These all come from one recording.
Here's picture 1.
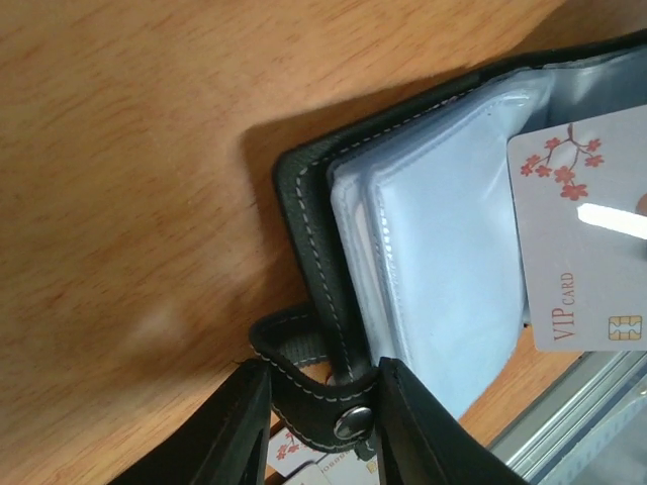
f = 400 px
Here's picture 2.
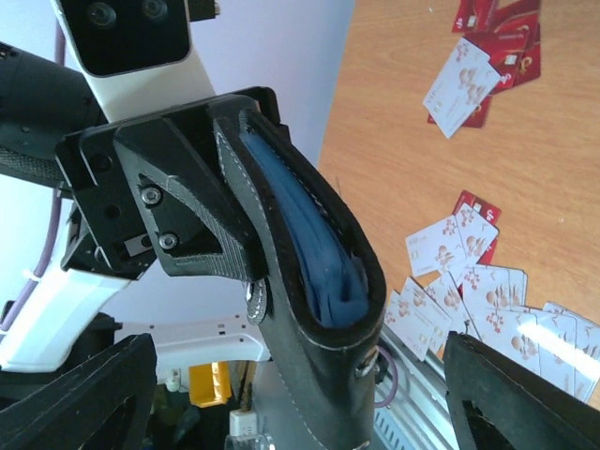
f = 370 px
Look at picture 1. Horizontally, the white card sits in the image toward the right.
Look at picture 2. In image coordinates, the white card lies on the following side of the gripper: right.
